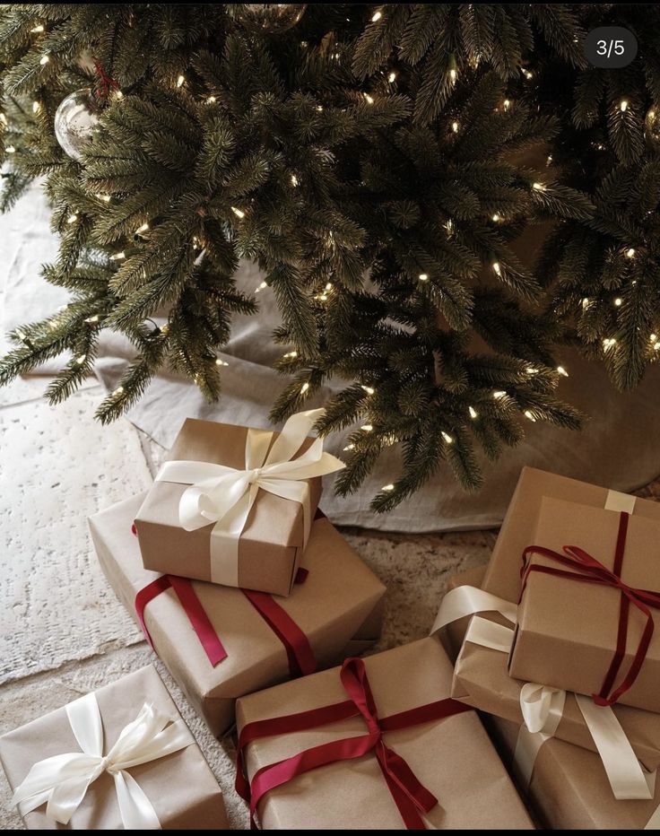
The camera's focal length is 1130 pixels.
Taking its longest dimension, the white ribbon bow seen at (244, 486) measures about 0.20 m.
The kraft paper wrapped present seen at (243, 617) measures 0.29 m across.
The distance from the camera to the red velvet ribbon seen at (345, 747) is 1.17 m.
